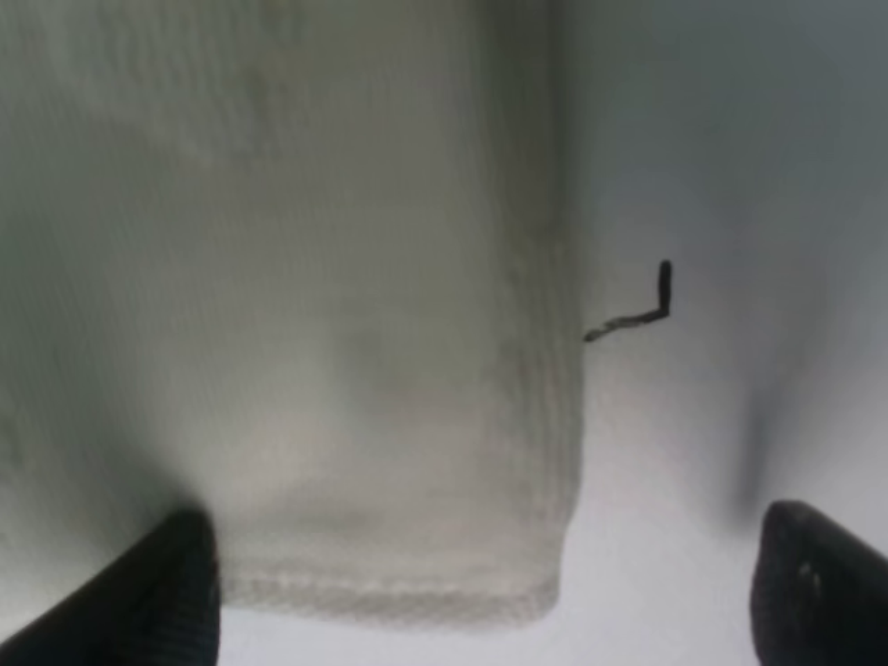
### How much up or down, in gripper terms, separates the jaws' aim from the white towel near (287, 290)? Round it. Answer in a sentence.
In the end effector frame, the vertical misalignment between the approach axis and the white towel is 3 centimetres up.

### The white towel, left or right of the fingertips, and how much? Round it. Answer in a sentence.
The arm's lateral step to align the jaws with the white towel is 3 centimetres left.

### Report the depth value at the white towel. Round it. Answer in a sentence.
In camera coordinates, the white towel has a depth of 12 centimetres.

